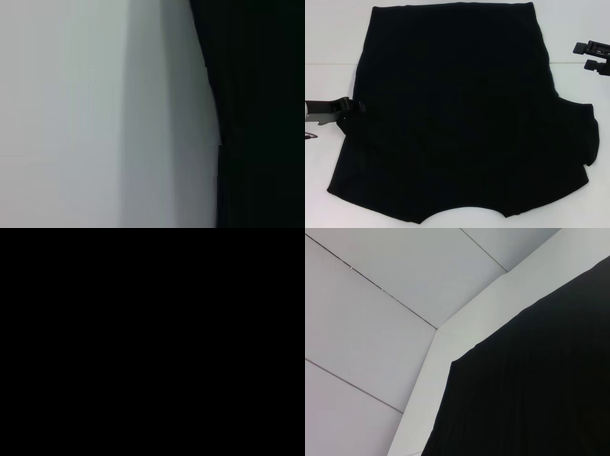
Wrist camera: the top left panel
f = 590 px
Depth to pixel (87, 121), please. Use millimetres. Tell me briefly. From the lens, pixel (87, 121) is about 234 mm away.
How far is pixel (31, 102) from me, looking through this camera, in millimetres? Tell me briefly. The range from the camera to pixel (31, 102) is 225 mm.
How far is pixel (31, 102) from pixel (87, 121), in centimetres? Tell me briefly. The actual distance between pixel (31, 102) and pixel (87, 121) is close to 2.3 cm.
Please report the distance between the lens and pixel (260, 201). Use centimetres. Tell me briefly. Along the camera's viewing axis, pixel (260, 201) is 25.7 cm out.
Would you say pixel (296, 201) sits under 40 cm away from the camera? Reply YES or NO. YES.
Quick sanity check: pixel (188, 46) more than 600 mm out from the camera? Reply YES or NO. NO.
